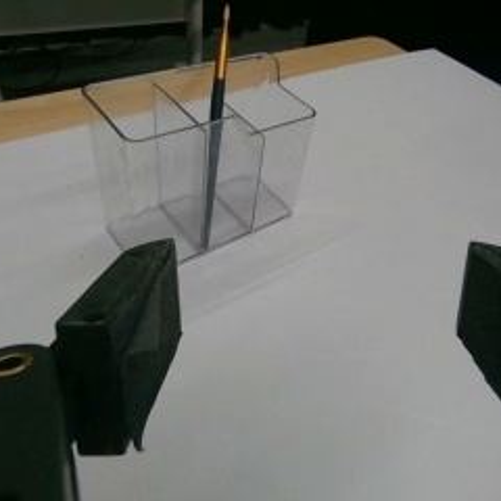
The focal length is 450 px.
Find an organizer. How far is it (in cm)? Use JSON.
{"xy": [157, 138], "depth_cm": 22.1}
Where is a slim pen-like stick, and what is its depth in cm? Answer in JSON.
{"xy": [218, 88], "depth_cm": 28.1}
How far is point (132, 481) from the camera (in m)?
0.20
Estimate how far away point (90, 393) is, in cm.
7.0
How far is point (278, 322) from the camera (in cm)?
27.8
